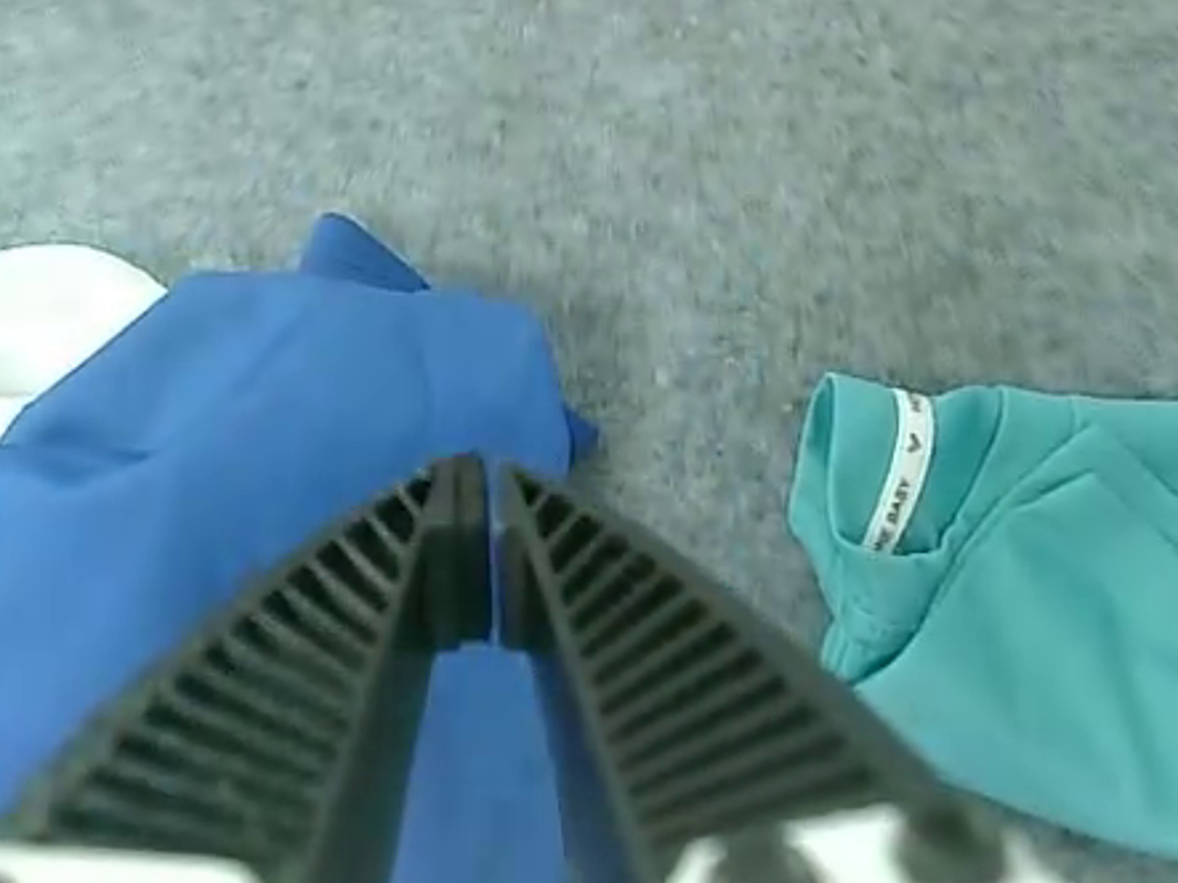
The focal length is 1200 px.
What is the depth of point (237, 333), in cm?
28.4
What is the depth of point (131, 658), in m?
0.242
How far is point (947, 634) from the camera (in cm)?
31.2
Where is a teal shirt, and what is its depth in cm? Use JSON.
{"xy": [1128, 613], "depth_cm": 32.5}
